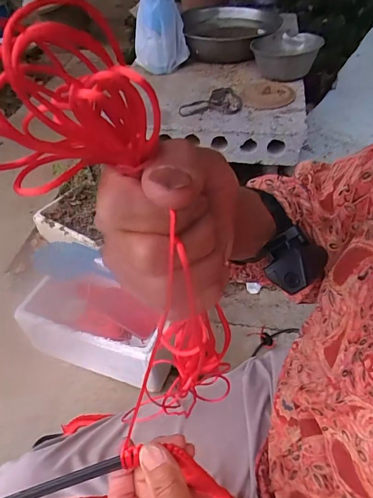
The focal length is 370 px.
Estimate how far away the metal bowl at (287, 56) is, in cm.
92.3
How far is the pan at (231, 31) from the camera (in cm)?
104.0
